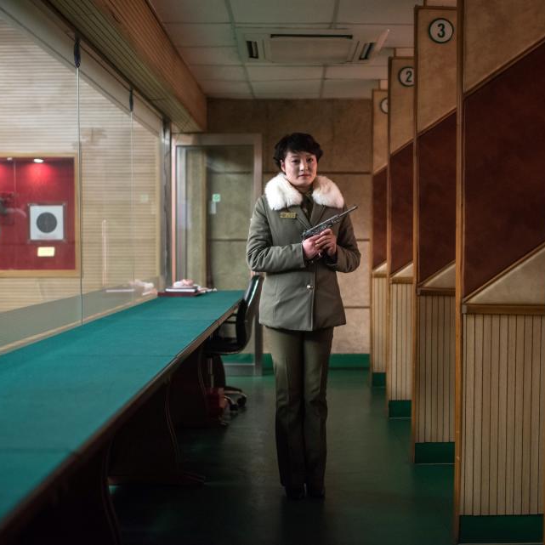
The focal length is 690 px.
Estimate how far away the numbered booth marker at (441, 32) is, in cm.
399.8
